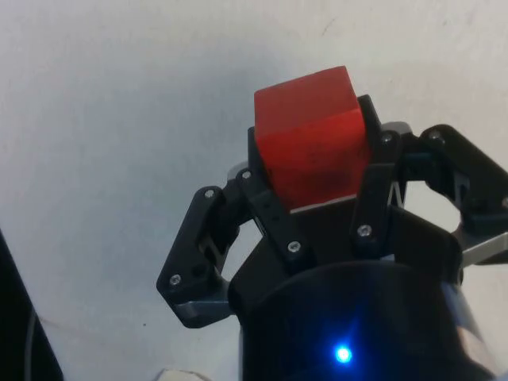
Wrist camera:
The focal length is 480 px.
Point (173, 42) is 0 millimeters above the table.
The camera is 355 millimeters above the table.
